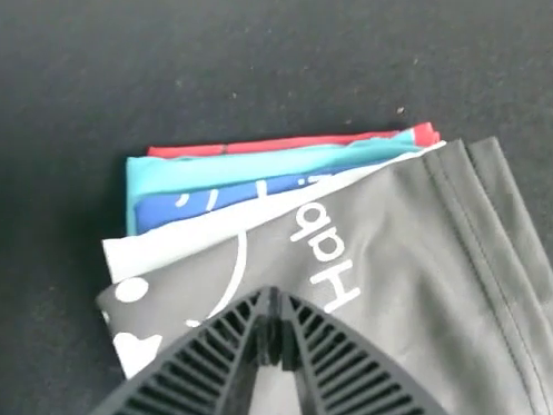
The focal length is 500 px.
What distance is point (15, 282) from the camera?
0.274 m

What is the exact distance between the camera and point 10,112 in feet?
0.950

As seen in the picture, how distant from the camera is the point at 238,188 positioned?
0.772 ft

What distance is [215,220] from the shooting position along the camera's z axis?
0.727 ft

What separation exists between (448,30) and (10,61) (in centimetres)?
26.2

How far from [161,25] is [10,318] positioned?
18.5 centimetres

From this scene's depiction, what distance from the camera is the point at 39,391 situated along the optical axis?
266 millimetres

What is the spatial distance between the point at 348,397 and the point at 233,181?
0.163 m

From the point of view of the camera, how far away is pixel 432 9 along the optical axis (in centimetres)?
32.3

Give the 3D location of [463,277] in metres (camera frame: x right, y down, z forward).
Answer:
(0.082, 0.031, 0.220)

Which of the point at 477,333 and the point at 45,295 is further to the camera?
the point at 45,295

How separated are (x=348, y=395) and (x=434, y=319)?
0.455ft

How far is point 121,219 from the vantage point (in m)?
0.283

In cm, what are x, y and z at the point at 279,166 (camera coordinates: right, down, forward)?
(0.2, -2.0, 24.7)

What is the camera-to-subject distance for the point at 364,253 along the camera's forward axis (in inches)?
8.75

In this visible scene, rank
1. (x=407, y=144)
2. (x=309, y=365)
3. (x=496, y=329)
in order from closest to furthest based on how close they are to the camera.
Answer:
(x=309, y=365) → (x=496, y=329) → (x=407, y=144)

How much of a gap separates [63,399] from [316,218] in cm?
16.5

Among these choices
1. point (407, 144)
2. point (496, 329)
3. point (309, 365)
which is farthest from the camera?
point (407, 144)

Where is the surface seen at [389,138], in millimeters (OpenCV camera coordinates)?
(60, -36, 266)

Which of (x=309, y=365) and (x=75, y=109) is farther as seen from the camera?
(x=75, y=109)

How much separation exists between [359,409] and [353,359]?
0.014 m

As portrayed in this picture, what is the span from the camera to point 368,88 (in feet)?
1.013

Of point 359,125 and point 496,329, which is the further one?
point 359,125
